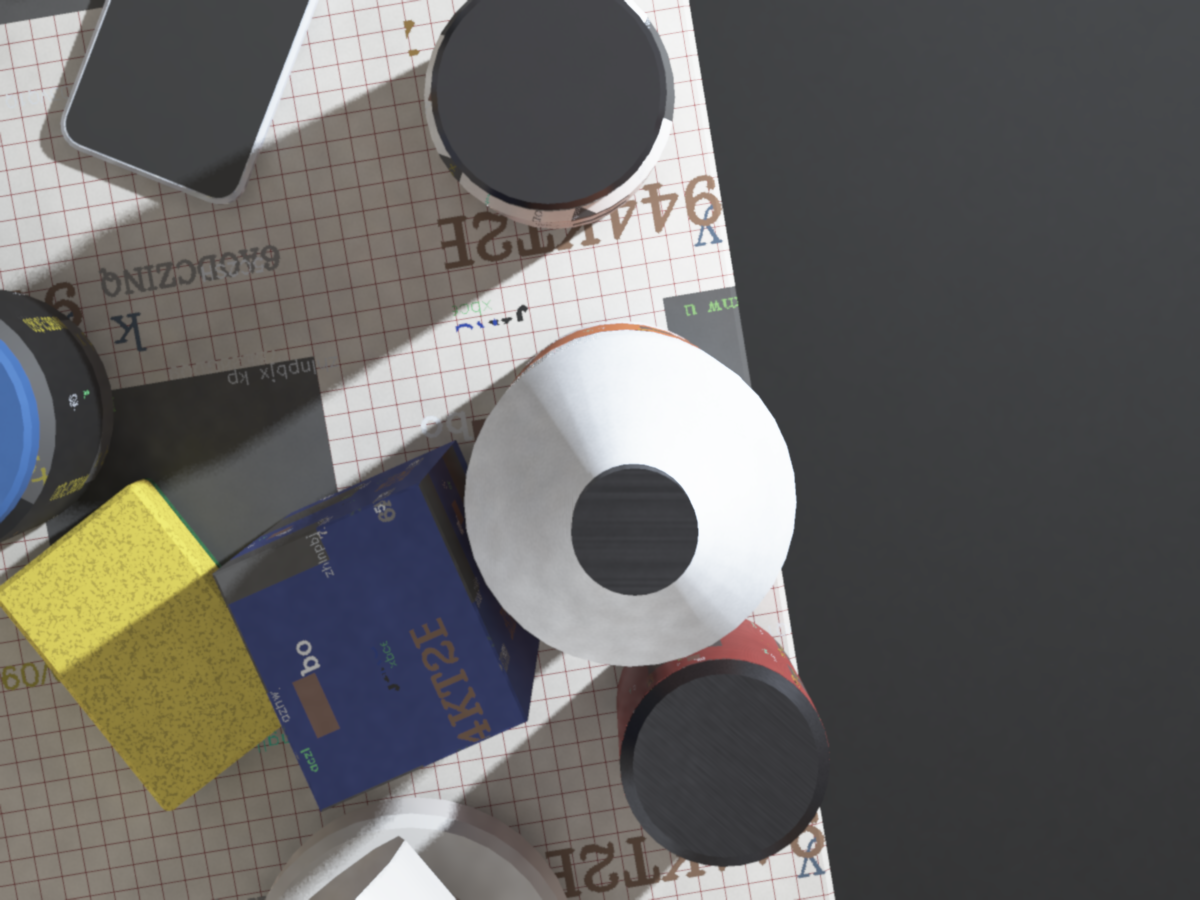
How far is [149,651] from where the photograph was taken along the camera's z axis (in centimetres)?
86.7

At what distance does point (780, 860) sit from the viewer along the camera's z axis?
904 mm

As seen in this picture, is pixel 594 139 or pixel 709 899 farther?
pixel 709 899

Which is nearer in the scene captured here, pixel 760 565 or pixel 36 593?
pixel 760 565

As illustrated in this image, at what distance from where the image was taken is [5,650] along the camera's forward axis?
35.33 inches

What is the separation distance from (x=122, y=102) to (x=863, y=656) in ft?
3.227

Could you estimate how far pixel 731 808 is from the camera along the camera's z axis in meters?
0.779

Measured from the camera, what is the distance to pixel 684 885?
0.904m

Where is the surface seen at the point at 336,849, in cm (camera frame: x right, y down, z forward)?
(-9.2, 13.9, 86.7)

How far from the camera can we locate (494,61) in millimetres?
753

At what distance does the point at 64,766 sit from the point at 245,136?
236 millimetres

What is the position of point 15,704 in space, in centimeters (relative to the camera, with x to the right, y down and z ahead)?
(-21.1, 9.2, 89.9)

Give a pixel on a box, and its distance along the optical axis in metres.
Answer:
(380,629), 0.709 metres

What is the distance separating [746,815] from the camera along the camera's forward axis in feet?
2.555

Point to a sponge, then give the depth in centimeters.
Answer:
(145, 642), 86.6 centimeters

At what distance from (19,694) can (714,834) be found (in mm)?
275

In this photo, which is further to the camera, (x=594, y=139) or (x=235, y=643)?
(x=235, y=643)

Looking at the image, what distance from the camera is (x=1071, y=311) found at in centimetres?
173.7

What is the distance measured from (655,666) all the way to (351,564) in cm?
14.3
